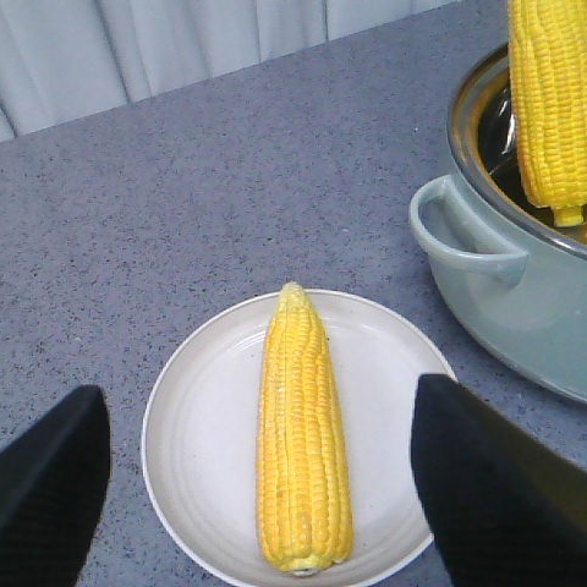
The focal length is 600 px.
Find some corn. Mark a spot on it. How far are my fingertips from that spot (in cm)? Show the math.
Where the fingertips would meet: at (260, 417), depth ≈ 12.0 cm
Corn: at (303, 506), depth ≈ 31.0 cm
Ahead = object depth - fingertip depth = 31.0 - 12.0 = 19.0 cm
Right of the fingertips ≈ 2.3 cm
Down from the fingertips ≈ 9.3 cm
Total distance = sqrt(ahead^2 + right^2 + down^2) = sqrt(19.0^2 + 2.3^2 + 9.3^2) = 21.3 cm
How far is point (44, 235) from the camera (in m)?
0.56
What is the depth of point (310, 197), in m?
0.54
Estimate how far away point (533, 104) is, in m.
0.38
